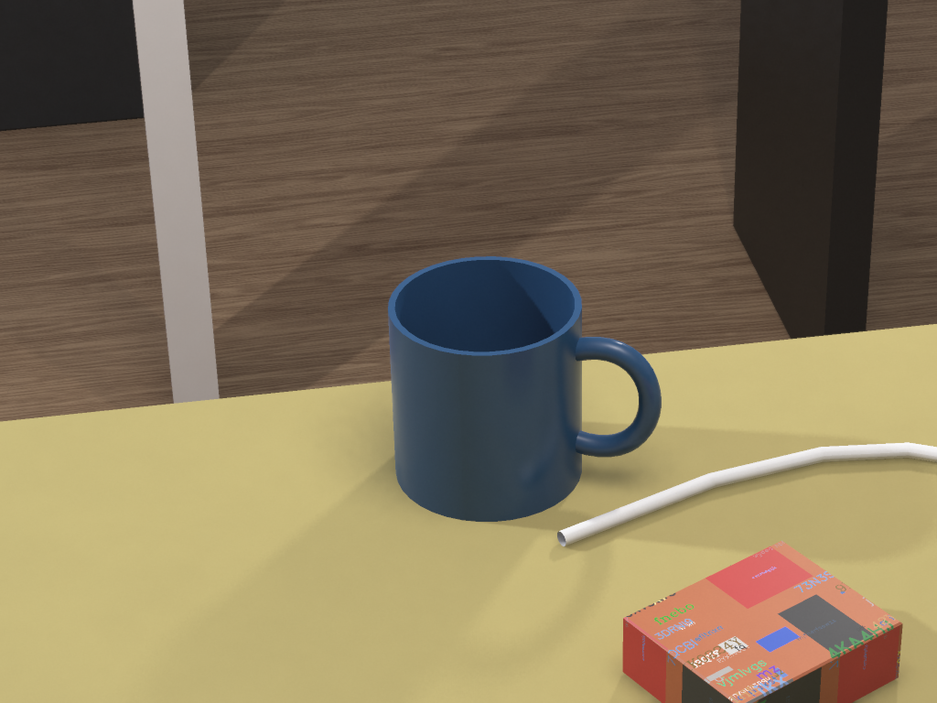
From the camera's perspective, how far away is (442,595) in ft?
3.497

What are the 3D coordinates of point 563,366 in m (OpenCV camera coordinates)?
(0.040, 0.006, 1.087)

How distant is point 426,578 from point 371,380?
1.527 m

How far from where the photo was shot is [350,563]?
3.565ft

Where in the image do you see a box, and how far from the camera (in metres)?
(763, 637), 0.991 metres

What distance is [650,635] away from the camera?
99.4 centimetres

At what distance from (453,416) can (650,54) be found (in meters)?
2.210

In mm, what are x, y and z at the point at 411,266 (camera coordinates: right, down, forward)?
(-63, -93, 2796)

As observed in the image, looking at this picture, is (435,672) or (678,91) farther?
(678,91)

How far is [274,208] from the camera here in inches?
114.88

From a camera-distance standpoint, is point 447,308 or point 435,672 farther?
point 447,308

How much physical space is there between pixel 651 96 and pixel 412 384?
2.091m

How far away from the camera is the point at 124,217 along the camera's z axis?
2.908 metres

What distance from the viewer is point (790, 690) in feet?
3.183

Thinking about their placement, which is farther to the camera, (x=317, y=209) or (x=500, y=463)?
(x=317, y=209)

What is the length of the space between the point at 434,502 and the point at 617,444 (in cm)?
8.4

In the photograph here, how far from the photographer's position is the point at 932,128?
9.999ft

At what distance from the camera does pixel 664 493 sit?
43.82 inches
